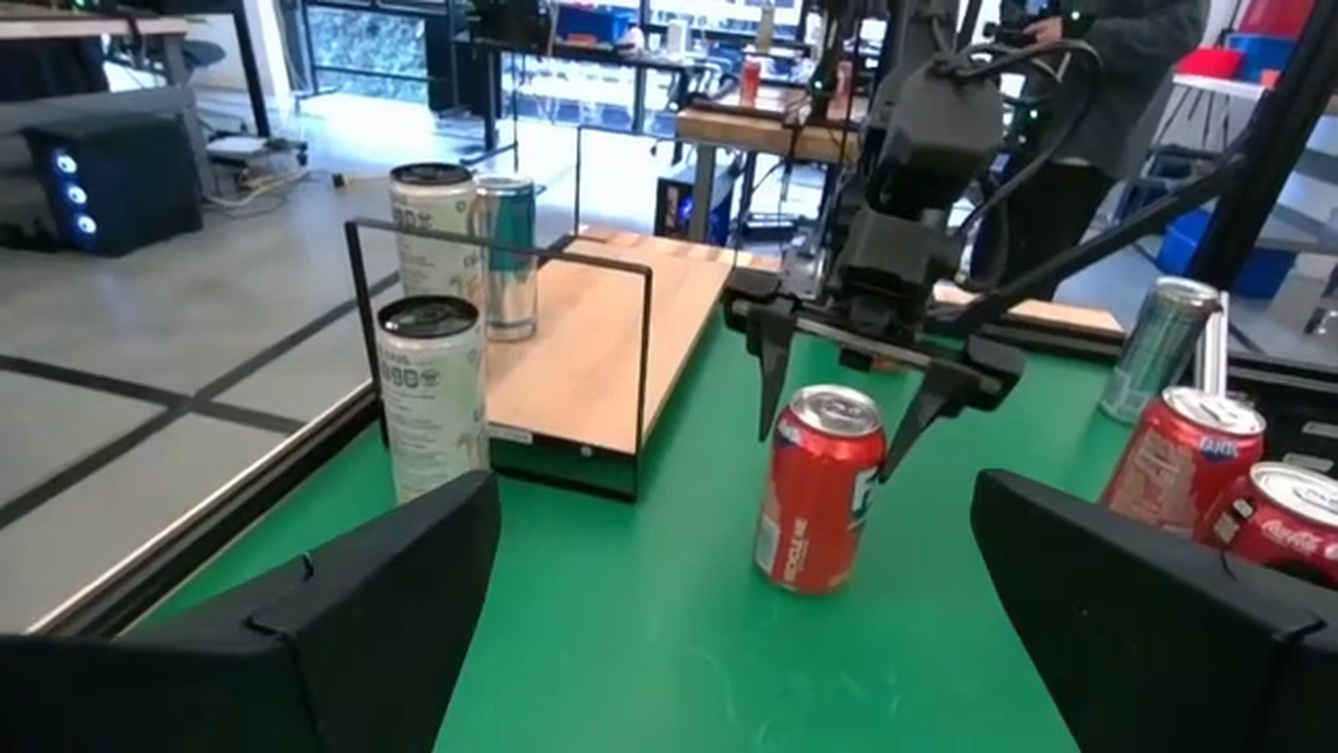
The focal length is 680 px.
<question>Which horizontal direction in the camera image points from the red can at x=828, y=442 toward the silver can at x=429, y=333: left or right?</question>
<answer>left</answer>
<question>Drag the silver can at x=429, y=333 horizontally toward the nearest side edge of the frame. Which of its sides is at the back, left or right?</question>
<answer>right</answer>
